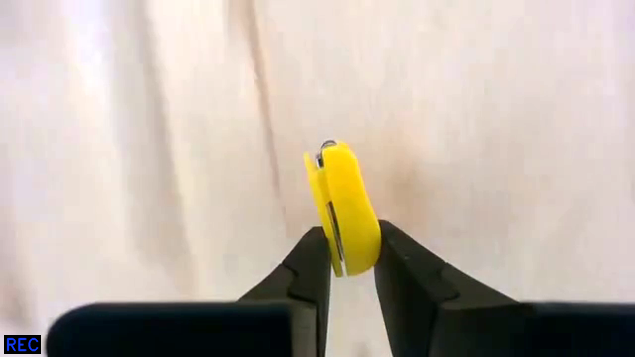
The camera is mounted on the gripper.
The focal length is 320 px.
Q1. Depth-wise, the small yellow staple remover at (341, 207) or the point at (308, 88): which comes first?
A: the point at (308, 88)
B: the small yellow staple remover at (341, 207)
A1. B: the small yellow staple remover at (341, 207)

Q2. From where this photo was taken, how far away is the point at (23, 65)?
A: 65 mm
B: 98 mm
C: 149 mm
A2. C: 149 mm

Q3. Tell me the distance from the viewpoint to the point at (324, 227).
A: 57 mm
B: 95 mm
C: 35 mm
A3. B: 95 mm

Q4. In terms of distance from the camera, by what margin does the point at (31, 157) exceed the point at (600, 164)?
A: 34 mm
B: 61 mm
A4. A: 34 mm

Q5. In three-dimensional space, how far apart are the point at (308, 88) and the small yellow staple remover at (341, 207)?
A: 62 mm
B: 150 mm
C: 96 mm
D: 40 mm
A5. A: 62 mm

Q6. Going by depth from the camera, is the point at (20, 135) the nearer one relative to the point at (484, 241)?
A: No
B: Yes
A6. A: No

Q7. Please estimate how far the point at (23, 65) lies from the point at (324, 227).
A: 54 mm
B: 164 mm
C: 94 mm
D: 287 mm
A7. B: 164 mm

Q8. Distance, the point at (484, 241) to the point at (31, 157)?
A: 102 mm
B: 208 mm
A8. B: 208 mm

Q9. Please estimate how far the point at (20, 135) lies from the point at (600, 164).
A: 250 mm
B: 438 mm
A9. A: 250 mm

